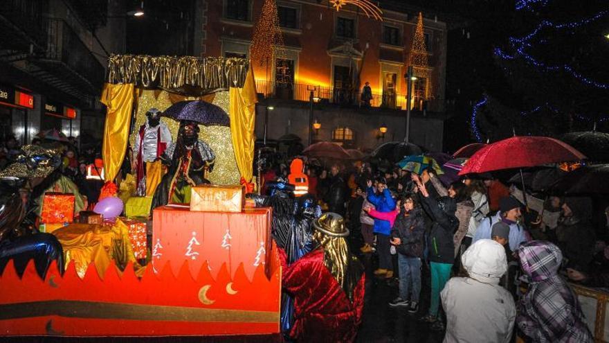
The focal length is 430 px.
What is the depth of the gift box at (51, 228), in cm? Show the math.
Edge pixels: (39, 225), (66, 225)
True size ≈ 32.3 cm
Size in the image = 66 - 39 = 27 px
Depth = focal length · true size / size in the image = 430 · 32.3 / 27 = 514.4 cm
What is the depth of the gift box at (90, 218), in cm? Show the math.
Edge pixels: (77, 217), (102, 217)
True size ≈ 29.4 cm
Size in the image = 102 - 77 = 25 px
Depth = focal length · true size / size in the image = 430 · 29.4 / 25 = 505.7 cm
